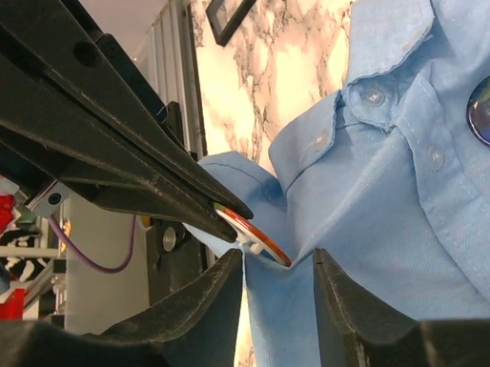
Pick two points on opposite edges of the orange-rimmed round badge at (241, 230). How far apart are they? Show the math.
Actual size ≈ 3.4 cm
Edges: (216, 211), (288, 265)
Size in pixels = √((288 - 216)² + (265 - 211)²) = 90 px
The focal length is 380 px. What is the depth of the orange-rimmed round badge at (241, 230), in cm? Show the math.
Depth = focal length · actual size / size in pixels = 380 · 3.4 / 90 = 14.4 cm
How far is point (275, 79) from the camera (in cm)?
35.8
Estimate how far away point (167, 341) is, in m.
0.062
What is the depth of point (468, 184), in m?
0.175
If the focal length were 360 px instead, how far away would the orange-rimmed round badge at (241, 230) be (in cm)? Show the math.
Depth = focal length · actual size / size in pixels = 360 · 3.4 / 90 = 13.6 cm
